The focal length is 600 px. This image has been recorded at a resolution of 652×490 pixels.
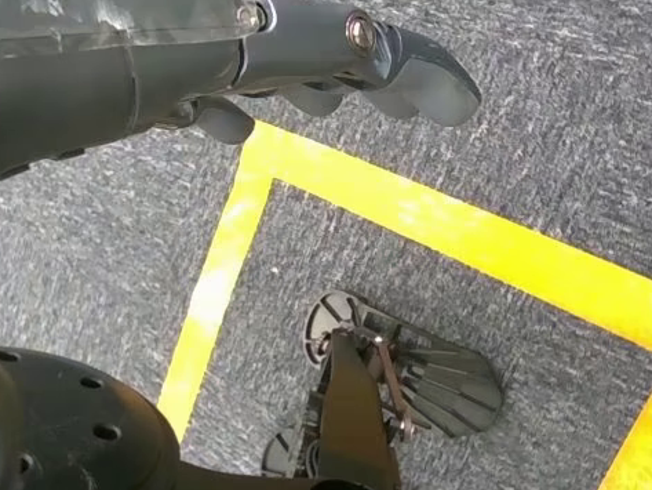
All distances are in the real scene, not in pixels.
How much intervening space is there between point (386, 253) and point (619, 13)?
25.0cm

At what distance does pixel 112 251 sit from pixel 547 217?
0.435m

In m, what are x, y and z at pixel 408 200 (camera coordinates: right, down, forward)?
(0.070, -0.037, 0.511)

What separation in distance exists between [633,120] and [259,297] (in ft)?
1.167

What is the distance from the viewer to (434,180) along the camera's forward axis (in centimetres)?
50.3

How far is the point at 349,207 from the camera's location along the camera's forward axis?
539 mm

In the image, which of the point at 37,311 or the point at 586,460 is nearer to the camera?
the point at 586,460

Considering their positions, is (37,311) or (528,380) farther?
(37,311)

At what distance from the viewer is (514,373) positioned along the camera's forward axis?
1.544ft

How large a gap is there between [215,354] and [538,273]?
0.334 m

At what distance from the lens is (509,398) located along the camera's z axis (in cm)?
47.3

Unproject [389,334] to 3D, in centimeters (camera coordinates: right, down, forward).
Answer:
(5.3, 7.6, 50.2)

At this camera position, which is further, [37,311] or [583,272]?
[37,311]

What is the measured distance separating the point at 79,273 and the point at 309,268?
0.278m

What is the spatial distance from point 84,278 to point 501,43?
0.483m

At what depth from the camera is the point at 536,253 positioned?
0.461 meters

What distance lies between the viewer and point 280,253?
576mm

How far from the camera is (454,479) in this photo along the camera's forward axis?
496mm

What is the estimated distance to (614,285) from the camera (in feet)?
1.431

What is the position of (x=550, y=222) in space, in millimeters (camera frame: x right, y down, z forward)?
(172, -16, 460)

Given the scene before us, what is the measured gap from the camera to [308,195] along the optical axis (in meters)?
0.560
